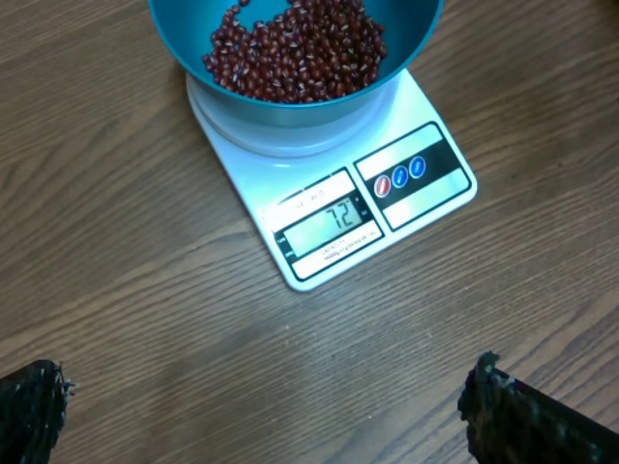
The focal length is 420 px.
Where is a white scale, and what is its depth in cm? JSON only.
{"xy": [348, 181], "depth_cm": 29.5}
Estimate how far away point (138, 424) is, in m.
0.28
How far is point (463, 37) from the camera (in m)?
0.34
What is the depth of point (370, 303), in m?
0.30
